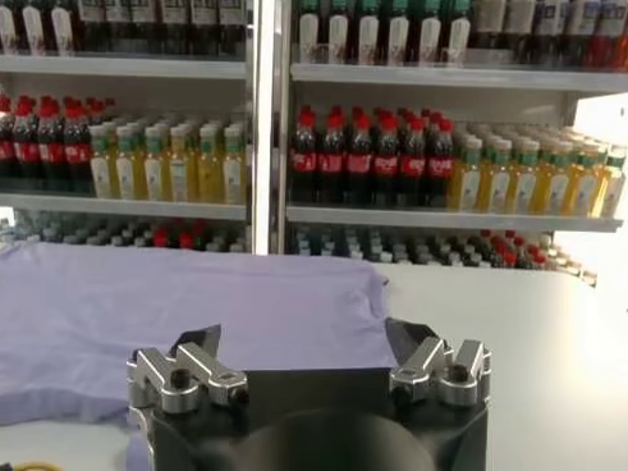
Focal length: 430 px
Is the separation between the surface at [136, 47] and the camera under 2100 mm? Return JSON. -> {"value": true}
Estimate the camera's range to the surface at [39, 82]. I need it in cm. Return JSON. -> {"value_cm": 138.5}
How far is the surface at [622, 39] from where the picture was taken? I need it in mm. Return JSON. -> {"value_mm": 1052}
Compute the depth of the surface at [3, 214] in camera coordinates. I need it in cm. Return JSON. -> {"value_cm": 148.0}
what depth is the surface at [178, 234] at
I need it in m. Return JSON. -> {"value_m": 1.258}
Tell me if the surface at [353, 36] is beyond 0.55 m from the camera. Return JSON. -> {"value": true}
